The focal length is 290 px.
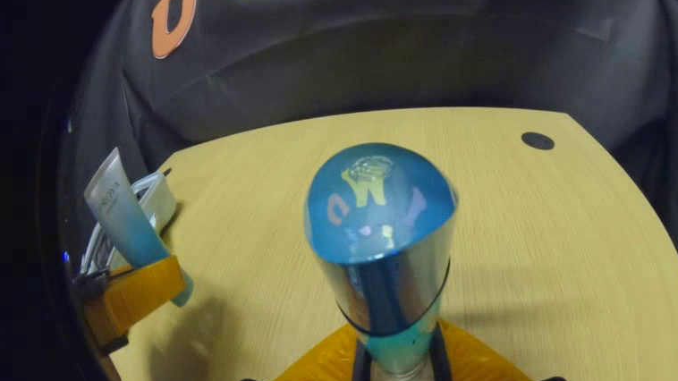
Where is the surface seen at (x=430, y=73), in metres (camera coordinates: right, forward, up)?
(0.163, 0.507, 0.260)

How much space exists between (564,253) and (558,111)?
46.8 cm

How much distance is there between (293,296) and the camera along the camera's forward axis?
21.6 centimetres

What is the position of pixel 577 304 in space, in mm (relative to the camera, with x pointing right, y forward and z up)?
(164, 140, -86)

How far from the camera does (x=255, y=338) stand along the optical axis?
193 millimetres

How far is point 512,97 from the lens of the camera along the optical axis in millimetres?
488

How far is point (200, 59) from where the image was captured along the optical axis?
59.6 centimetres

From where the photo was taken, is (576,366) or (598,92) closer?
(576,366)

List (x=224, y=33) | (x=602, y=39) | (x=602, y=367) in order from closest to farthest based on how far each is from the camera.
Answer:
(x=602, y=367) < (x=602, y=39) < (x=224, y=33)

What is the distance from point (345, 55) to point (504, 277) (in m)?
0.522

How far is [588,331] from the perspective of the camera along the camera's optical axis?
0.120 meters

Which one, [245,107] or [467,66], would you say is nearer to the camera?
[467,66]

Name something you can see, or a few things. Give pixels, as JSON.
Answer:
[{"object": "teal bottle", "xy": [385, 252]}]

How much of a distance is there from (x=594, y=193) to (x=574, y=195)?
1.12 inches

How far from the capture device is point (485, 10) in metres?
0.390

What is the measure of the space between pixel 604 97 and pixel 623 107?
69mm

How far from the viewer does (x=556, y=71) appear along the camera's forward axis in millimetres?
418

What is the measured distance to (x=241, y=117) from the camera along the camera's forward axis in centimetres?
68.4
